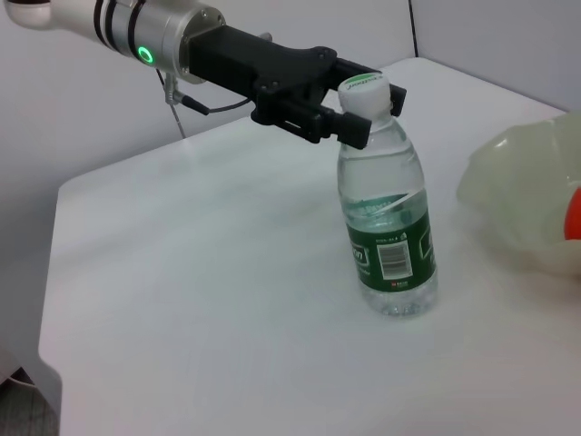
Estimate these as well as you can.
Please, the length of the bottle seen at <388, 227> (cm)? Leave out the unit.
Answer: 17.8
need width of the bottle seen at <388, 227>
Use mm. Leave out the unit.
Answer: 57
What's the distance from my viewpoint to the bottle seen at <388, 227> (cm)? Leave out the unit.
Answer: 37.4
